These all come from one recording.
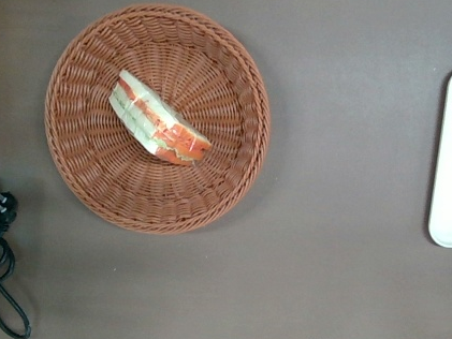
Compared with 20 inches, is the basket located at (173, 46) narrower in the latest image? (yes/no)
Yes.
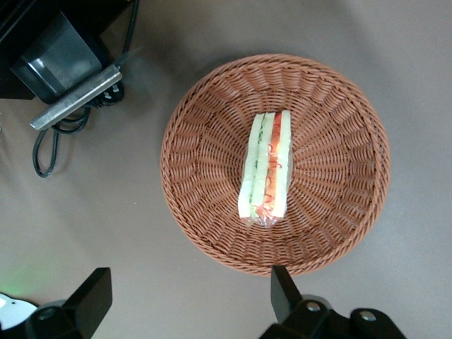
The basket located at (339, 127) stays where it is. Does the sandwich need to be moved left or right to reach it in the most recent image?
Right.
